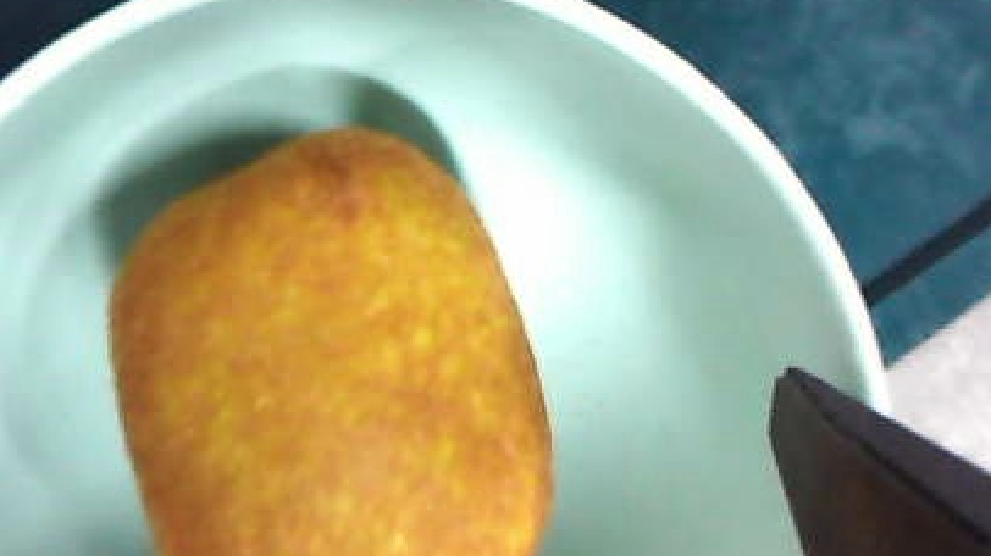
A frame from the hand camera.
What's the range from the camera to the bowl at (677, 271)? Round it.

7 inches

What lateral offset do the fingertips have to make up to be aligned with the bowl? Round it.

2 inches to the right

